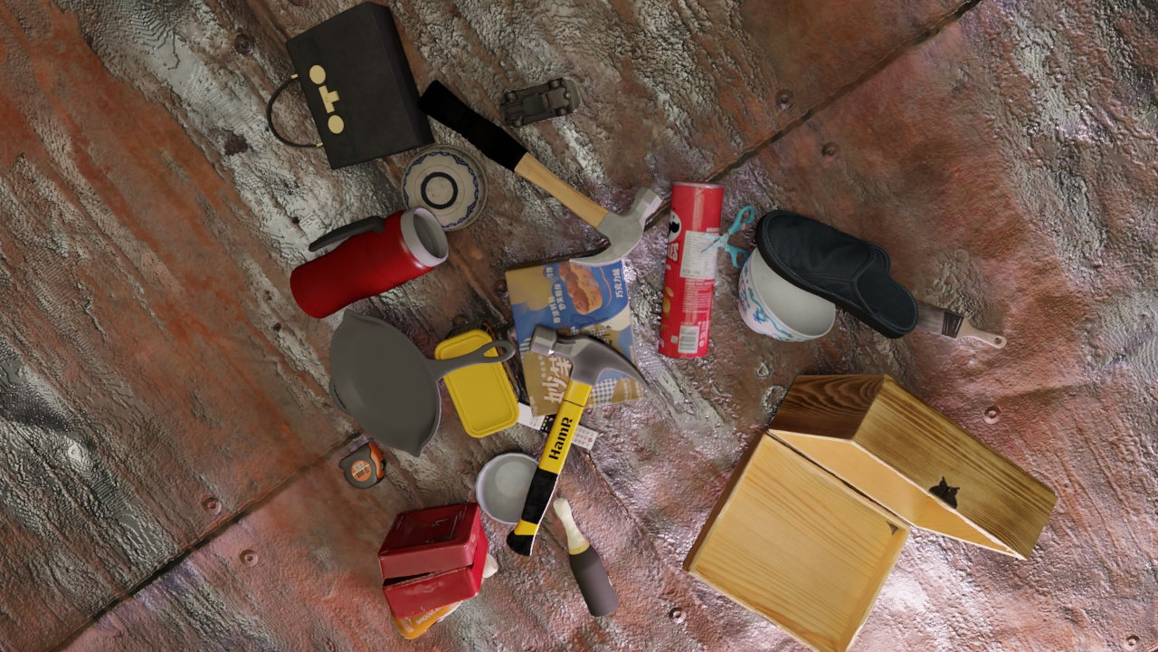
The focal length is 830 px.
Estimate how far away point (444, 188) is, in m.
1.05
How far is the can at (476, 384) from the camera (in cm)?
111.1
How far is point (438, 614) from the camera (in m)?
1.17
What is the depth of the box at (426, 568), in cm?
113.9
